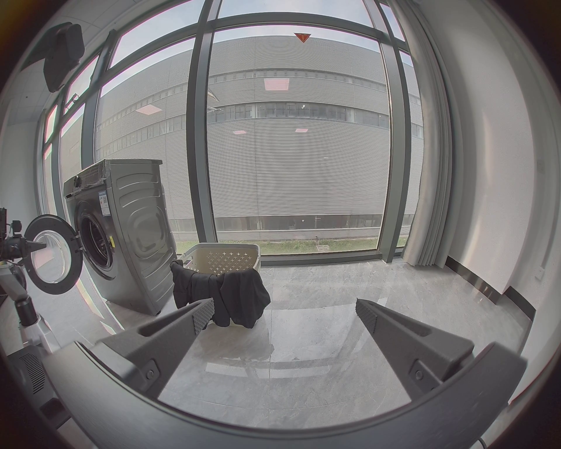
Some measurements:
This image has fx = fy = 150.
Q1. What depth would a depth sensor at the camera report for the point at [320, 315]?
A1. ~728mm.

Q2. How far away from the viewer does the point at [374, 260] sit?
A2. ~1214mm.

Q3. In this picture, how far from the camera is the point at [241, 244]?
A3. ~780mm.

Q4. the depth at the point at [274, 268]?
A4. ~1172mm.

Q5. I need the actual distance from the point at [191, 140] to the point at [374, 260], not the on-screen one.
A5. ~1698mm.

